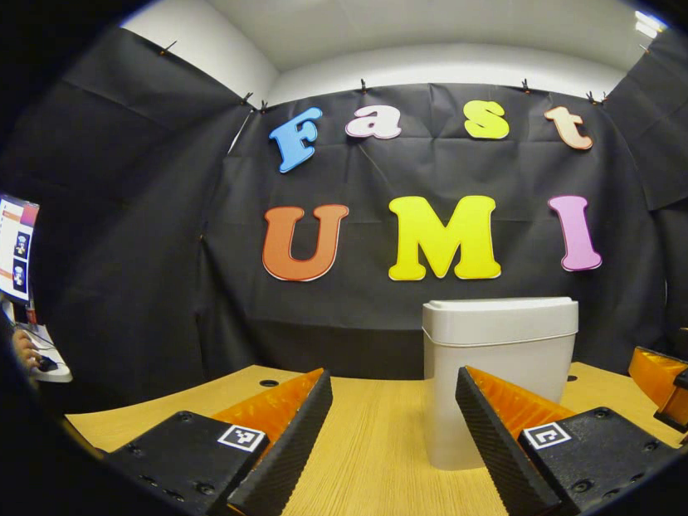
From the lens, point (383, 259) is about 77 cm away.
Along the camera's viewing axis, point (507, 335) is 21 cm out.
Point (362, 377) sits 72 cm from the camera.
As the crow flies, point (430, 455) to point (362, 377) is 49 cm.
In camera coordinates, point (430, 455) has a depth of 25 cm.
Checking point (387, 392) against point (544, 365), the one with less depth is point (544, 365).
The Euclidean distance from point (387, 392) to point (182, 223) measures 84 cm.
